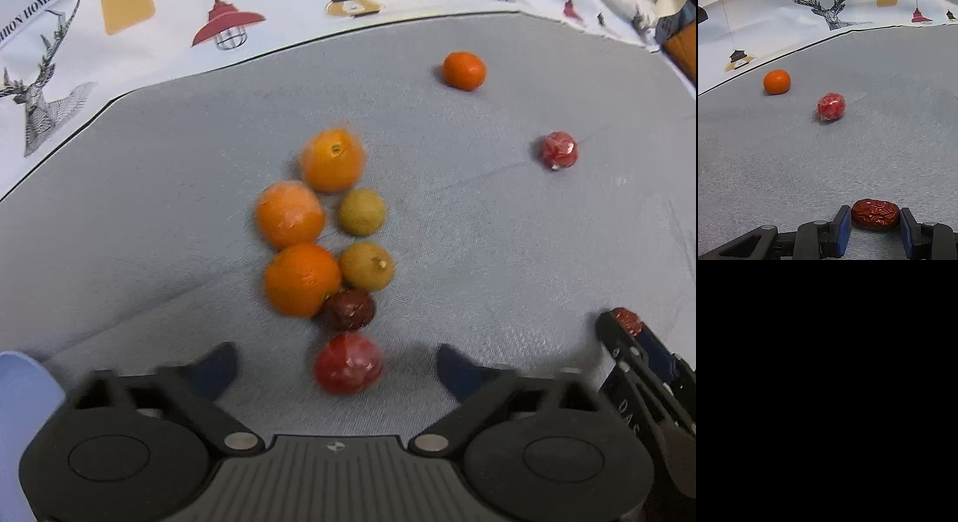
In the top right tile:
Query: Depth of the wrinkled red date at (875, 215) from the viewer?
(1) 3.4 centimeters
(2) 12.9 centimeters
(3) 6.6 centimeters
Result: 2
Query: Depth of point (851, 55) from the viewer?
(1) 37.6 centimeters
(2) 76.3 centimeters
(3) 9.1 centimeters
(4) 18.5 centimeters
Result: 1
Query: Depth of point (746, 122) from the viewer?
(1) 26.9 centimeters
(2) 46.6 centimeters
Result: 1
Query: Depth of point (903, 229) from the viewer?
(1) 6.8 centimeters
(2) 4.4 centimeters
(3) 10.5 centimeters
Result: 3
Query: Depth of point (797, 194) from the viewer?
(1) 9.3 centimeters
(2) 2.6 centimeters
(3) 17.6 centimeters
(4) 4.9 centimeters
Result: 3
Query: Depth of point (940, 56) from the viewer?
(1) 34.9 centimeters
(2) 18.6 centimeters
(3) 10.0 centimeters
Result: 1
